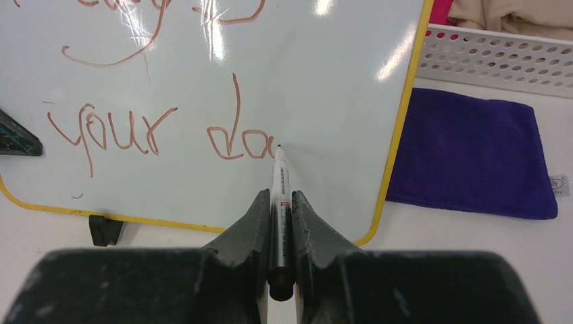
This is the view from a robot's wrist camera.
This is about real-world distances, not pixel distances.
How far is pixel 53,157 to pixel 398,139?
29.2 cm.
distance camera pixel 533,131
32.7 cm.
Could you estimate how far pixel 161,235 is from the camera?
29.4 cm.
